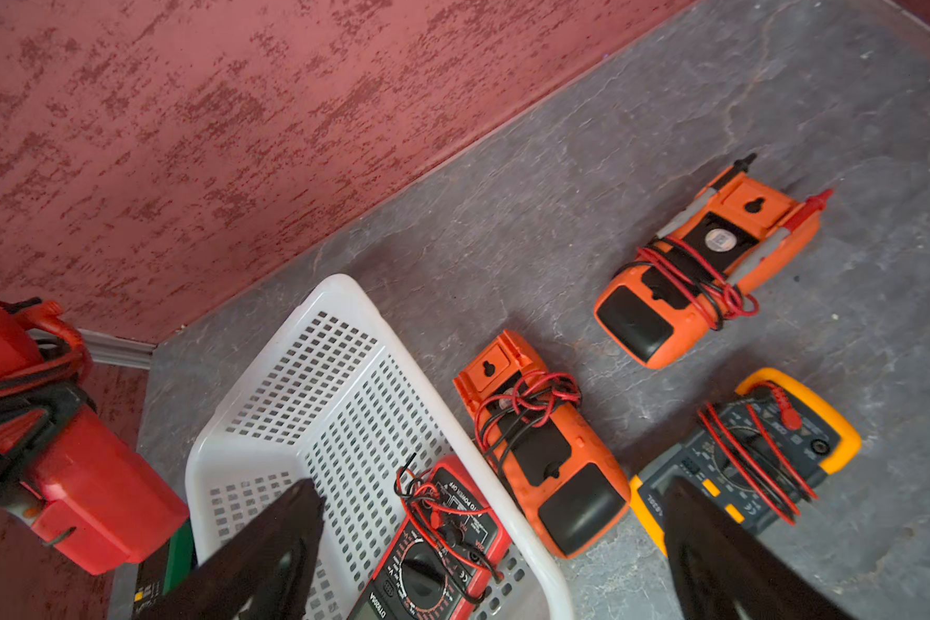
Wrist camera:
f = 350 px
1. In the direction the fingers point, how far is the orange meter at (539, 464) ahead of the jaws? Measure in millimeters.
128
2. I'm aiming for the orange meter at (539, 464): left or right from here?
right
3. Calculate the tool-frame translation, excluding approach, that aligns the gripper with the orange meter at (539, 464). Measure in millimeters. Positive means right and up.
40, -140
